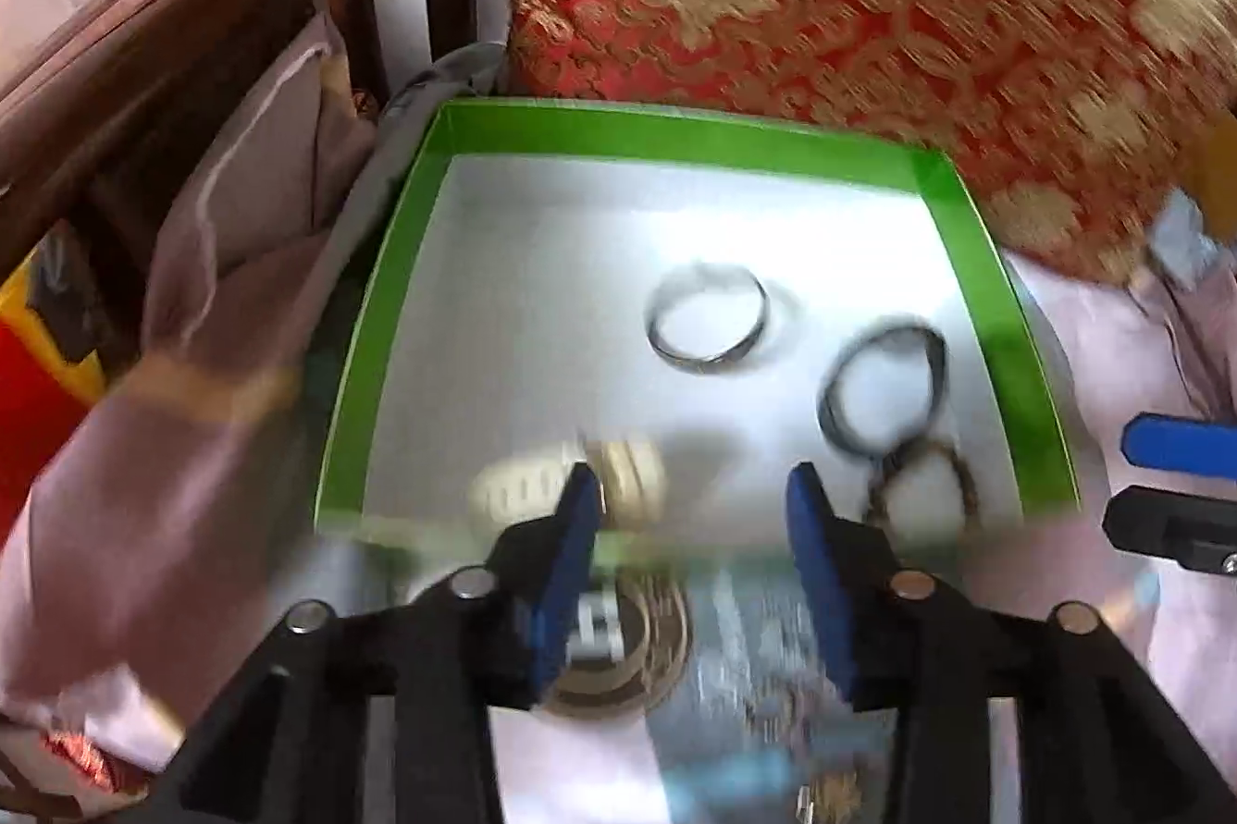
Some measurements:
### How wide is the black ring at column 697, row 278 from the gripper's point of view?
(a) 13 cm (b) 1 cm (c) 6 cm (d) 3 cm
(c) 6 cm

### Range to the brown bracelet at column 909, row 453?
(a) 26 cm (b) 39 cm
(a) 26 cm

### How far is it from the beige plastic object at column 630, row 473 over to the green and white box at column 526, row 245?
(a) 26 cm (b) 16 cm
(b) 16 cm

